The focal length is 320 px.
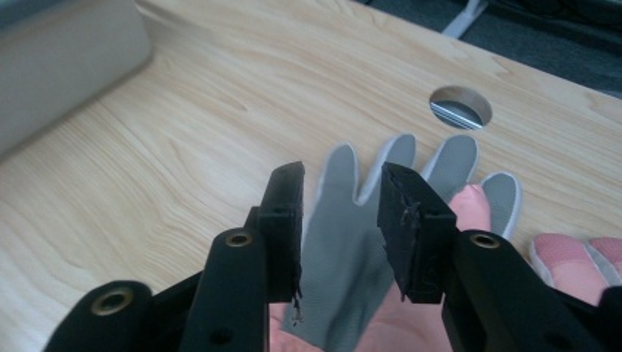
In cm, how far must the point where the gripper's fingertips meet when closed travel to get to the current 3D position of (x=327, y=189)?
7.7

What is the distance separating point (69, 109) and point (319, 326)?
0.831 feet

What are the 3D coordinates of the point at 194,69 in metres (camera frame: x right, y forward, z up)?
(-0.104, 0.285, 0.095)

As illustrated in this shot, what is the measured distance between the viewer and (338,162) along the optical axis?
0.667ft

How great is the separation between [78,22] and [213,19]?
0.443 feet

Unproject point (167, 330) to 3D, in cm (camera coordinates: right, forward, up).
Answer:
(-2.8, 6.2, -3.0)

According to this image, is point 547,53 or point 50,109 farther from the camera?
point 547,53

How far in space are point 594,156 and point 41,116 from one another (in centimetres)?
40.8

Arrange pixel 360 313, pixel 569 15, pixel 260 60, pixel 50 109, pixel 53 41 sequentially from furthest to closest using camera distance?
pixel 569 15 > pixel 260 60 > pixel 50 109 > pixel 53 41 > pixel 360 313

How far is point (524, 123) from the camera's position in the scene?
0.815 ft

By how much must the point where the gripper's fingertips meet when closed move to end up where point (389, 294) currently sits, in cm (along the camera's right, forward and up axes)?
(2.6, 2.9, -4.6)

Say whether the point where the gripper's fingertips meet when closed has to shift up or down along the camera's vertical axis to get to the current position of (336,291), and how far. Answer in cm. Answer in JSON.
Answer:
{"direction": "down", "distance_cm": 4.6}

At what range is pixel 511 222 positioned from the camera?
167 mm

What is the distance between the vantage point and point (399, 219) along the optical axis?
8.7 centimetres

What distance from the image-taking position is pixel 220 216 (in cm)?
20.6

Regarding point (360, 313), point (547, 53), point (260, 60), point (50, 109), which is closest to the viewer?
point (360, 313)

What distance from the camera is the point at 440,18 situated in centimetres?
139.1

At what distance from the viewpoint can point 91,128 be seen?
0.811 feet

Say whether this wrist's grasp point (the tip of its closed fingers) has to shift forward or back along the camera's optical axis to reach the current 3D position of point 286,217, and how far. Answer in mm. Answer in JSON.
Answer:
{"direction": "back", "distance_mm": 37}

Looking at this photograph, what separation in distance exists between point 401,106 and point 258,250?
221 mm

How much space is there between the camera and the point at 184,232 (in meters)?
0.200

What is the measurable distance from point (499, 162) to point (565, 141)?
59 mm

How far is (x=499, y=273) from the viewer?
2.37 inches

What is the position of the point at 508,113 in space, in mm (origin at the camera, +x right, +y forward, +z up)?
(159, 254, 50)

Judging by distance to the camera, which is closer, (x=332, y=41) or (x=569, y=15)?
(x=332, y=41)

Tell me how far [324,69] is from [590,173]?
0.216 m

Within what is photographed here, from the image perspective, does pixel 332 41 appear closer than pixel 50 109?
No
